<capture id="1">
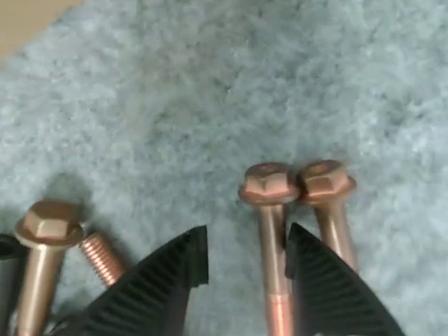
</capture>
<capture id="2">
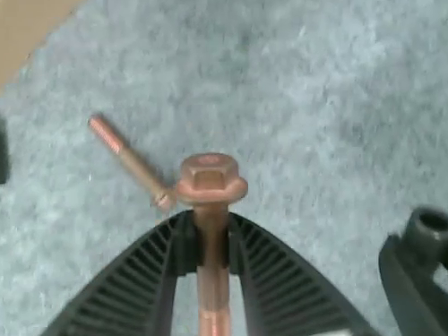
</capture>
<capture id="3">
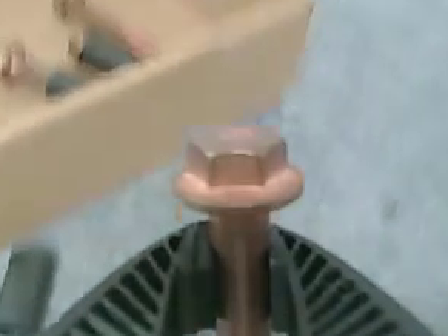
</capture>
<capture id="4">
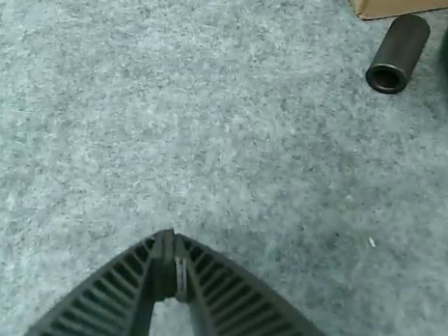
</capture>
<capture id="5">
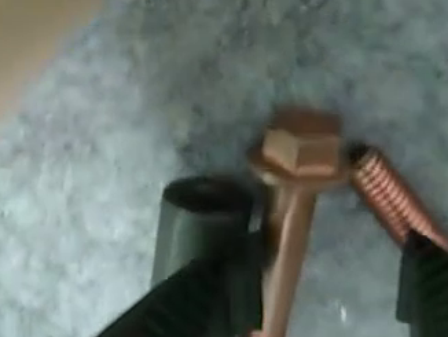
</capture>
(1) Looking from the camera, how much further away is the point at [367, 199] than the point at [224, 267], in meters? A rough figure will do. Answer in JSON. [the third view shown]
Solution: {"answer_m": 0.24}
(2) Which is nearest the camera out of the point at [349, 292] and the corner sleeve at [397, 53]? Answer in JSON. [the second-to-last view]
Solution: {"answer": "point at [349, 292]"}
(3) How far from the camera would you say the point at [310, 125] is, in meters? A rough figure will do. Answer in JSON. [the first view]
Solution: {"answer_m": 0.13}
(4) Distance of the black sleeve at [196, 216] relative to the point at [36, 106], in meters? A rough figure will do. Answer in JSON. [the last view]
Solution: {"answer_m": 0.04}
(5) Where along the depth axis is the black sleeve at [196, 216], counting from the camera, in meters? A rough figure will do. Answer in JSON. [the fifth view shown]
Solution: {"answer_m": 0.11}
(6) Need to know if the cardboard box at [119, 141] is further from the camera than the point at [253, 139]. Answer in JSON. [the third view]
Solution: {"answer": true}
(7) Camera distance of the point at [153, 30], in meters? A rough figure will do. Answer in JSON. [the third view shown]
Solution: {"answer_m": 0.42}
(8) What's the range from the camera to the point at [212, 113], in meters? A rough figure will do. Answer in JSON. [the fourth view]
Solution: {"answer_m": 0.20}
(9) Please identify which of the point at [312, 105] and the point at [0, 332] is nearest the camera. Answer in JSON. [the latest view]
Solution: {"answer": "point at [312, 105]"}
